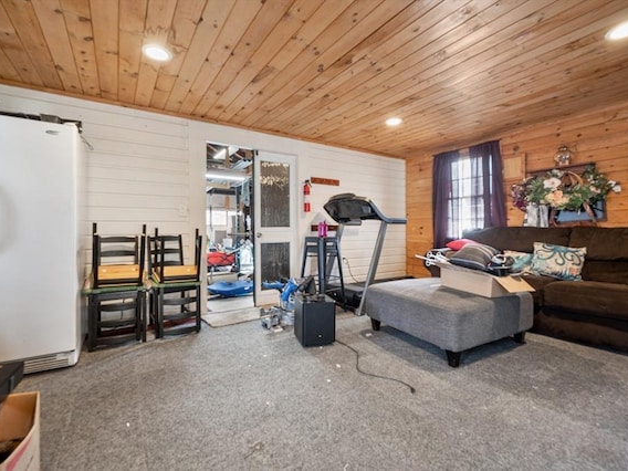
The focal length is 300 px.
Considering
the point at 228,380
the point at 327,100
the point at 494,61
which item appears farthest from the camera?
the point at 327,100

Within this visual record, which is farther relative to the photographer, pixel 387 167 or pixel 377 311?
pixel 387 167

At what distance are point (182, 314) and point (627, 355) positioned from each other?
149 inches

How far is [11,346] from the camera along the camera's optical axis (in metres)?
2.01

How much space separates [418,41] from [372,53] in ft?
1.09

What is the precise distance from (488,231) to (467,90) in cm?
192

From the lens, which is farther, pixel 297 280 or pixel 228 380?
pixel 297 280

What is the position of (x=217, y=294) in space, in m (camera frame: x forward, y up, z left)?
(4.53, -0.89, 1.46)

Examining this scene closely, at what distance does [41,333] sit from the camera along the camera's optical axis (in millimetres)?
2094

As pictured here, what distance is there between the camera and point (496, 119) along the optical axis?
3.65 m

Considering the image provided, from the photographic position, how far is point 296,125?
3.88 meters

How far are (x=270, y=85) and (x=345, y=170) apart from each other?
2271 mm

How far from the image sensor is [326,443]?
141 centimetres

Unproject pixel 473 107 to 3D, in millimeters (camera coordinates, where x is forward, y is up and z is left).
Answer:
(3288, 1398, -1751)

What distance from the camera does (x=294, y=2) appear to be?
1.75 metres

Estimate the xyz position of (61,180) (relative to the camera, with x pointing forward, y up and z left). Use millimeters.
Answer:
(2155, 390, 1807)

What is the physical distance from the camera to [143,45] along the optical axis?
84.8 inches

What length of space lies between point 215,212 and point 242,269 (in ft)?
7.41

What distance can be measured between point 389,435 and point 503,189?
387 centimetres

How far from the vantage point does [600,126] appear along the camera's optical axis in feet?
10.9

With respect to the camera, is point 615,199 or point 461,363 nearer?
point 461,363

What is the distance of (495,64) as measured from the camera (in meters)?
2.41

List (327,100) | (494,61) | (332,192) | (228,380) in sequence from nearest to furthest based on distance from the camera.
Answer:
(228,380), (494,61), (327,100), (332,192)
